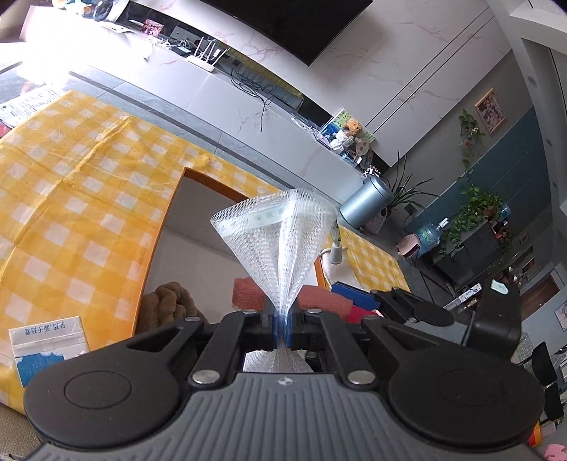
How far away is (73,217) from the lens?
0.274m

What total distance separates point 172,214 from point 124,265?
0.104 meters

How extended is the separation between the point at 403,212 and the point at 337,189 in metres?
1.072

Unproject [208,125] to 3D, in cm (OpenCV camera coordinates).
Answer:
(-50.6, -74.4, 161.6)

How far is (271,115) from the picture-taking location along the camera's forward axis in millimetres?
1637

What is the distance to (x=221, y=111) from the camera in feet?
5.161

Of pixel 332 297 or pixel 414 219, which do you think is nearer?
pixel 332 297

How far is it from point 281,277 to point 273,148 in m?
1.818

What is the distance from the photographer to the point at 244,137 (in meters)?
1.730

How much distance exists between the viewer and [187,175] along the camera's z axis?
1.035ft

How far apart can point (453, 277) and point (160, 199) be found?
12.612 feet

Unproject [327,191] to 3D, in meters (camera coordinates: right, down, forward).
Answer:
(0.347, -0.369, 2.119)

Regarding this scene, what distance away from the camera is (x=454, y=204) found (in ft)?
8.552

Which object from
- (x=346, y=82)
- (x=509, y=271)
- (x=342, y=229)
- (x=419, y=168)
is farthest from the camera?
(x=509, y=271)

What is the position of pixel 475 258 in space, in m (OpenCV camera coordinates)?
(2.585, 0.292, 2.907)

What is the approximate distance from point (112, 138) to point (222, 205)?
29.0 centimetres

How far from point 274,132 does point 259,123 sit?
0.399ft

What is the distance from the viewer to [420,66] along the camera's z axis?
1.587 m

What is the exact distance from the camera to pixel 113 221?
12.57 inches

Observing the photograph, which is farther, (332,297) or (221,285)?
(221,285)

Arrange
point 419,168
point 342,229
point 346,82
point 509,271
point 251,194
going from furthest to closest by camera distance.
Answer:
point 509,271 > point 419,168 > point 346,82 > point 342,229 > point 251,194

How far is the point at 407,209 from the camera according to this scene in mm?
2687

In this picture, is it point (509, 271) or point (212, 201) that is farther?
point (509, 271)
